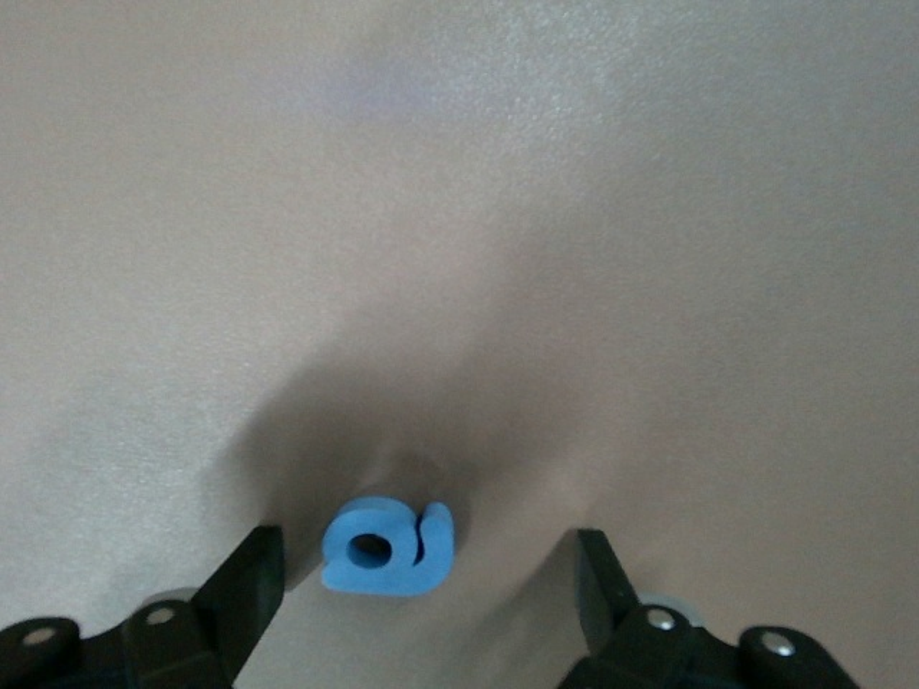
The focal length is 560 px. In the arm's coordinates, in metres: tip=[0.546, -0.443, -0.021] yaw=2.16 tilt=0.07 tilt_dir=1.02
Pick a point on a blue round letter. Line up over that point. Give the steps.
Blue round letter: at (388, 546)
Where the gripper would land: (429, 560)
Gap right in the image ≈ -0.010 m
Gap up in the image ≈ 0.014 m
Image right, in the arm's axes = (cos(yaw), sin(yaw)) = (cos(2.16), sin(2.16)) = (-0.556, 0.831)
Image up, in the arm's axes = (-sin(yaw), cos(yaw)) = (-0.831, -0.556)
Move = gap right · image right + gap up · image up = -0.010 · (-0.556, 0.831) + 0.014 · (-0.831, -0.556) = (-0.006, -0.016) m
Target = tip + move = (0.546, -0.443) + (-0.006, -0.016) = (0.540, -0.459) m
Distance to move = √((-0.006)² + (-0.016)²) = 0.017 m
Lined up already (within 0.02 m)? 0.017 < 0.02, so yes
